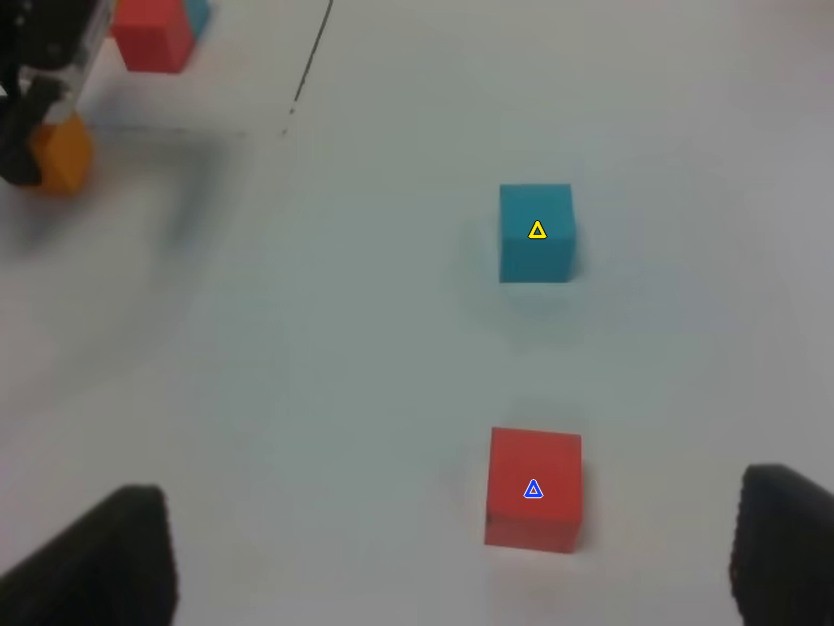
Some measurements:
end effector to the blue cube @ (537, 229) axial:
0.309 m
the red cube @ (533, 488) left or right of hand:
Right
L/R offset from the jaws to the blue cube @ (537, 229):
0.070 m right
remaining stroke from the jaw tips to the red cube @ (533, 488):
0.178 m
